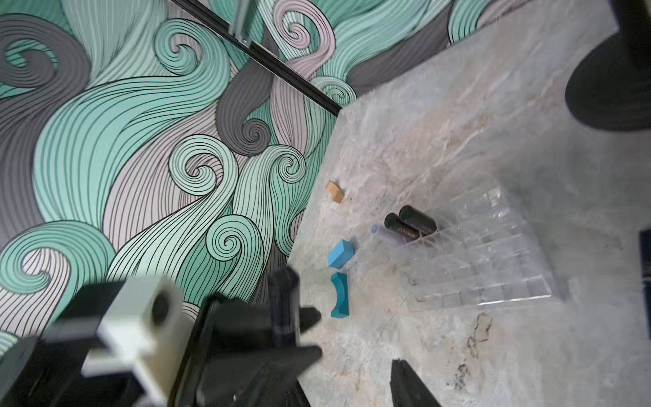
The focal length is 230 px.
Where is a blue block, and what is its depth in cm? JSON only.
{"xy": [342, 252], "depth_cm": 44.5}
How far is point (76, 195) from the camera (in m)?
0.50
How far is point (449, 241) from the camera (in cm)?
29.9
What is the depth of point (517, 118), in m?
0.27
